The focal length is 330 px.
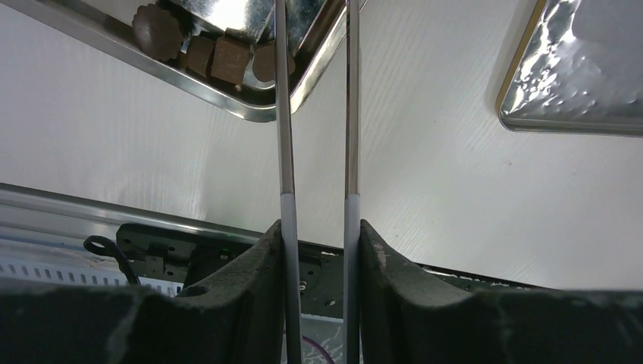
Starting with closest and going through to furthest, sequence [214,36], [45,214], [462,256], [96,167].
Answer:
[214,36] → [96,167] → [45,214] → [462,256]

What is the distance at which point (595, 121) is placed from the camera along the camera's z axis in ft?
0.833

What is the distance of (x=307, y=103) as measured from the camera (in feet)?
0.788

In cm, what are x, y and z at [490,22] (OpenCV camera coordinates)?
(10.5, -10.3, 20.9)

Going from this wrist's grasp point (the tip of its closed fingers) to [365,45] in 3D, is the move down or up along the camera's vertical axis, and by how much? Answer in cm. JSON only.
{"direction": "up", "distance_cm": 10.9}

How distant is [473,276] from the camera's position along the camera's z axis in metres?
0.381

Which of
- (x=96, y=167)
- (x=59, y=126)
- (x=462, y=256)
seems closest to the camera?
(x=59, y=126)

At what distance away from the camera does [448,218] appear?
32.0 cm

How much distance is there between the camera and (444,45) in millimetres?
217

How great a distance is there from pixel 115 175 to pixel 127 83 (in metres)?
0.088

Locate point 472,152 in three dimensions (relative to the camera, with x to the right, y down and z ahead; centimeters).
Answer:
(12.0, -2.6, 27.1)

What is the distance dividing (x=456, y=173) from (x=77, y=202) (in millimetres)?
336

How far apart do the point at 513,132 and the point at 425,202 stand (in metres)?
0.093

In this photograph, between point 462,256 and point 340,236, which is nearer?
point 340,236

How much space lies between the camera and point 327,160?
27.3 centimetres

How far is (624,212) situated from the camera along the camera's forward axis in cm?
32.3

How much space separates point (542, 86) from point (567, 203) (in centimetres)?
14.1

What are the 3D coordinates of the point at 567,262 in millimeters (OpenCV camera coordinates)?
(276, 91, 372)

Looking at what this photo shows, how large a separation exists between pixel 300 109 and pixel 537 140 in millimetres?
194

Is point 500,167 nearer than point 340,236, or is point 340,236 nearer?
point 500,167

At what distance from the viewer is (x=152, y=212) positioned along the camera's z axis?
0.301m

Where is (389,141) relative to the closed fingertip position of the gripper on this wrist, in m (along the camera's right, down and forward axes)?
(0.052, -0.052, 0.113)

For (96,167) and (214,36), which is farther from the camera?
(96,167)

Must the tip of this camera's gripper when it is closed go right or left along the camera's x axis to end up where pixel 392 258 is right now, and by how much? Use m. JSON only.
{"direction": "right", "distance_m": 0.021}

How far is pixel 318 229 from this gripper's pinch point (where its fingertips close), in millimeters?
177

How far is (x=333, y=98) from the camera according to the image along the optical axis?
0.784 feet

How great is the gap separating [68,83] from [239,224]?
0.558 ft
